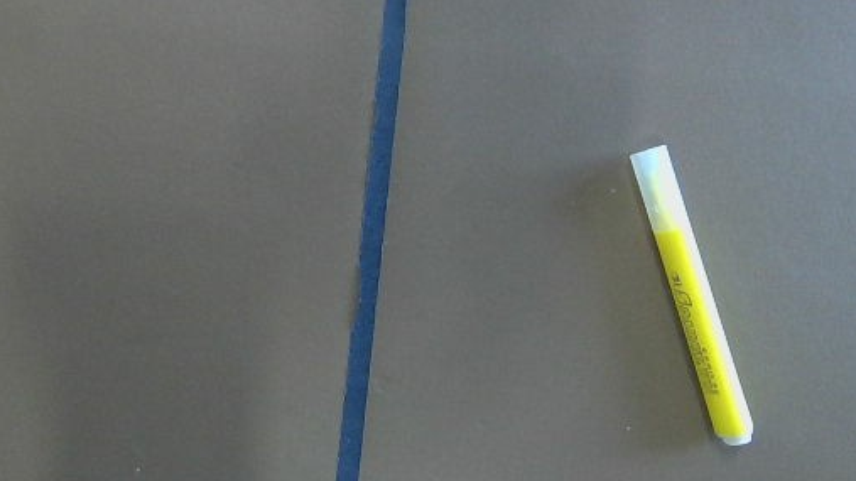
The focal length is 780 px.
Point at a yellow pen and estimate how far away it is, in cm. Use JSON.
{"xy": [686, 274], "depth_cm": 33.1}
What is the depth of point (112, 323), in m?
0.343
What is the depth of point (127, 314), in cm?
34.3
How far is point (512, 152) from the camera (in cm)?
33.9
